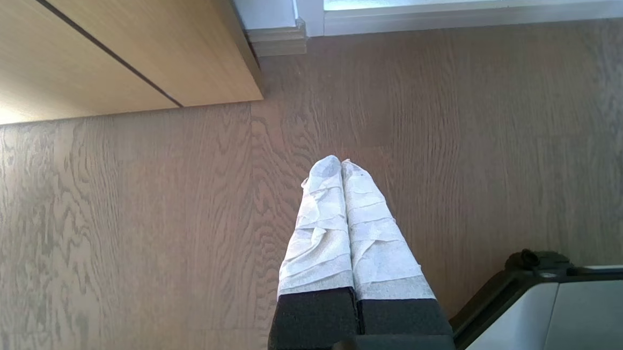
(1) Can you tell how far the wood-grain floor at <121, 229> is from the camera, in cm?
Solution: Around 67.2 centimetres
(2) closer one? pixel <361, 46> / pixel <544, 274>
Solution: Pixel <544, 274>
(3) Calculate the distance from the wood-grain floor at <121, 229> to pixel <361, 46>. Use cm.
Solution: Around 59.4 centimetres
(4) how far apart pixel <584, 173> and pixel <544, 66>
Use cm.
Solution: Around 21.8 centimetres
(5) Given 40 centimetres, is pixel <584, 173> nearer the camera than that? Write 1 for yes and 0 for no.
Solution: 0
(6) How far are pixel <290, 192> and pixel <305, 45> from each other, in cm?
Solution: Around 28.4 centimetres
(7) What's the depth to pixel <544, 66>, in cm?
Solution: Around 68.7 centimetres
